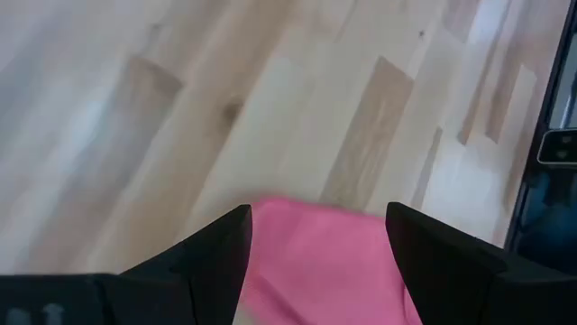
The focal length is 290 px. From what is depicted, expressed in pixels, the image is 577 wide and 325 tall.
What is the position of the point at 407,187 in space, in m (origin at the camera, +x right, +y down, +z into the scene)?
(0.114, 0.021, 0.284)

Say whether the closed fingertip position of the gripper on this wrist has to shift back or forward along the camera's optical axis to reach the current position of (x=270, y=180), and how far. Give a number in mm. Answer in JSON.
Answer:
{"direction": "forward", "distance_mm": 122}

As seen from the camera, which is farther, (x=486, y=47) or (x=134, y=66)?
(x=486, y=47)

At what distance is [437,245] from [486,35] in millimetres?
364

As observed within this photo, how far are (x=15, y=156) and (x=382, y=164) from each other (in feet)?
0.88

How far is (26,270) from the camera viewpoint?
0.564 feet

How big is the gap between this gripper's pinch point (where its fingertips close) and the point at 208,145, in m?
0.13

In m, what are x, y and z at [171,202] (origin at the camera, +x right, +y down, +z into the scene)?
(-0.083, 0.026, 0.204)

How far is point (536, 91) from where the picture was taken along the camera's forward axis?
367mm

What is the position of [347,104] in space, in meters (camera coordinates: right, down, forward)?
(0.050, -0.055, 0.261)

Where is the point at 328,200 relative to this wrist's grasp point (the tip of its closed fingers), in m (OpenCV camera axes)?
(0.022, 0.011, 0.141)

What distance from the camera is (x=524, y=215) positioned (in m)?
0.34

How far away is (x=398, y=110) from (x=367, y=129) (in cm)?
4.2

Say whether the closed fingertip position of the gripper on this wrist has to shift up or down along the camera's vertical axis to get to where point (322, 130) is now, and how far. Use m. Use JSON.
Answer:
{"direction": "up", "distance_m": 0.049}

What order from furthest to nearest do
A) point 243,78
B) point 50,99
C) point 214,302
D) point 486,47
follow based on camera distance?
point 486,47, point 243,78, point 50,99, point 214,302

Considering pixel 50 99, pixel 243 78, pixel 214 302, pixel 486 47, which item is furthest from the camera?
pixel 486 47

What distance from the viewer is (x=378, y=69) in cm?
27.5

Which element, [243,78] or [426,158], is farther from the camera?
[426,158]

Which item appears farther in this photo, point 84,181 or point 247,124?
point 247,124

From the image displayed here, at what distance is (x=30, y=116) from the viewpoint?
0.17 metres

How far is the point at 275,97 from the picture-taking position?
236 mm

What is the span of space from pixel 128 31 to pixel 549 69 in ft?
1.59

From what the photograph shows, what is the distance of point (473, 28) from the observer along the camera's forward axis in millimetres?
327

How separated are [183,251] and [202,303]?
1.3 centimetres

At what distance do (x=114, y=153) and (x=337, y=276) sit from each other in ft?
0.63

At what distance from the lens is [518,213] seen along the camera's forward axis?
0.34 m

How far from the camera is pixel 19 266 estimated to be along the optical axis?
17.1 cm
